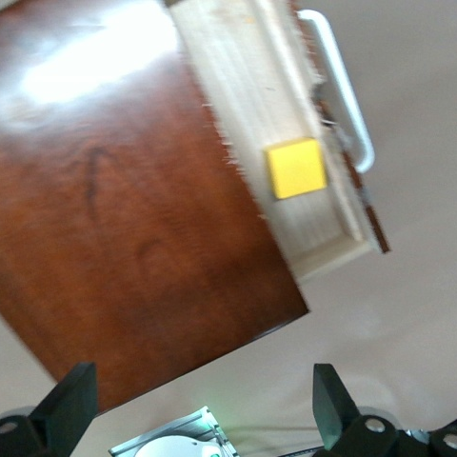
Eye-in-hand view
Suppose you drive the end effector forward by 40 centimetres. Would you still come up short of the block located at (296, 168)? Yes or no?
No

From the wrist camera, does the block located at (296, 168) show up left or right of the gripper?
Right

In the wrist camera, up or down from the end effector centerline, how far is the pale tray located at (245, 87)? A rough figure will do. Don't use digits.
Nineteen centimetres up

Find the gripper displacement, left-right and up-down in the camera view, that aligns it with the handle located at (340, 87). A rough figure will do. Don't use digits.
Twelve centimetres to the right; nineteen centimetres up

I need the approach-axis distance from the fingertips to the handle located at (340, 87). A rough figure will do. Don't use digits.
Twenty-two centimetres

